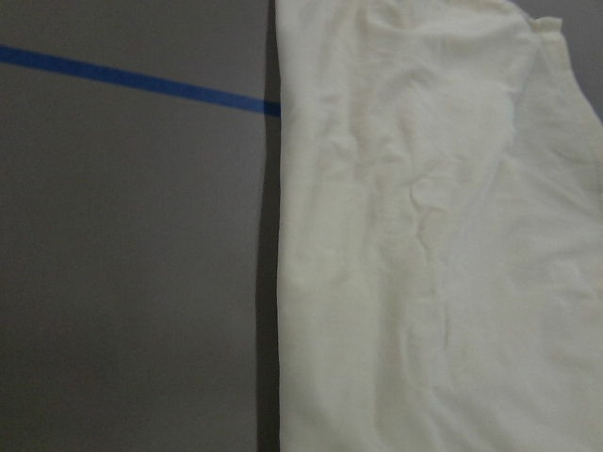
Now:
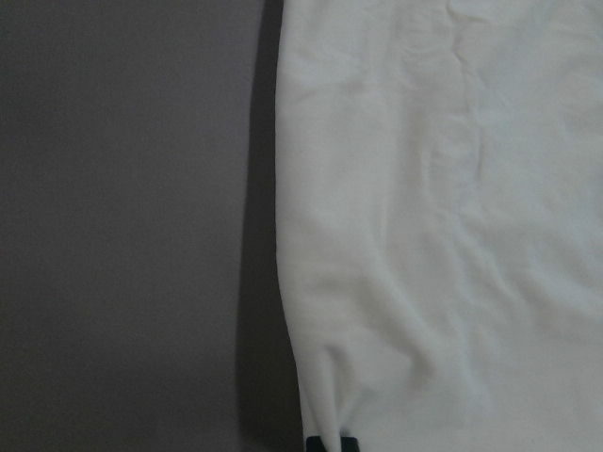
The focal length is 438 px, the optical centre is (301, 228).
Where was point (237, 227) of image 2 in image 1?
[252, 415]
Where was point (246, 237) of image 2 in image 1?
[259, 423]
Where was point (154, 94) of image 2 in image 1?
[180, 302]
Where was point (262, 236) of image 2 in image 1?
[272, 421]
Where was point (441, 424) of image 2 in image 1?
out of view
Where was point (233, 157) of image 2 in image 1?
[245, 351]
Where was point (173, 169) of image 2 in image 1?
[197, 368]
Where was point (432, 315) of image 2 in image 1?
out of view
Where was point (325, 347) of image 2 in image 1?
out of view
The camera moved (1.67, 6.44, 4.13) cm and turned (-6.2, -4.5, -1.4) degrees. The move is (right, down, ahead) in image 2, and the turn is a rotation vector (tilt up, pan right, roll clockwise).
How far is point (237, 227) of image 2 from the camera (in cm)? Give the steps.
Match in image 1: (252, 415)
Lens distortion: small
Without the rotation = (252, 415) rotated by (6.2, 4.5, 1.4) degrees = (284, 360)
Disparity in y = 360 - 227 = 133 px
Pixels from centre = 360 - 228 = 132 px
Depth = (focal length × move down - pixels from centre × move ahead) / disparity = (438 × 6.44 - 132 × 4.13) / 133 = (2820.72 - 545.16) / 133 = 2275.56 / 133 = 17.1 cm
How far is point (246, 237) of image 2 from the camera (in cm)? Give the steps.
Match in image 1: (259, 423)
Lens distortion: small
Without the rotation = (259, 423) rotated by (6.2, 4.5, 1.4) degrees = (291, 367)
Disparity in y = 367 - 237 = 130 px
Pixels from centre = 367 - 228 = 139 px
Depth = (focal length × move down - pixels from centre × move ahead) / disparity = (438 × 6.44 - 139 × 4.13) / 130 = (2820.72 - 574.07) / 130 = 2246.65 / 130 = 17.3 cm
